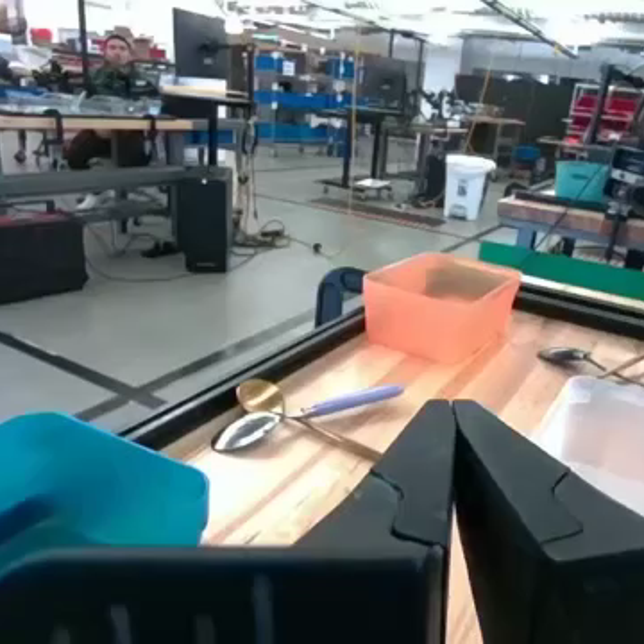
- Relative to where the hand is now, is the lilac handle at [387, 392] left or right? Tell me briefly.
- My answer: left.
- The lilac handle at [387, 392]: how far in front of the fingers, along the direction the hand points? Roughly is fine. Tell me briefly.
- Still 352 millimeters.
